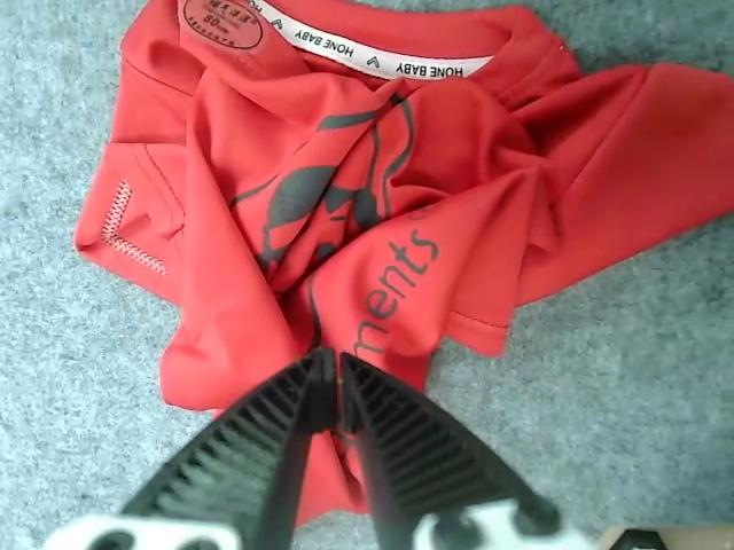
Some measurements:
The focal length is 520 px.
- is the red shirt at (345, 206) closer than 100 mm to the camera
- no
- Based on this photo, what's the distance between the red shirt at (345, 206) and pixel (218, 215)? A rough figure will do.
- About 49 mm, straight-line.
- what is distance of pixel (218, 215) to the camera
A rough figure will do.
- About 194 mm.
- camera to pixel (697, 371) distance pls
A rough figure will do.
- It's about 215 mm away.
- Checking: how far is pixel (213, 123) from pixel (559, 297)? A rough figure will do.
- That's roughly 156 mm.
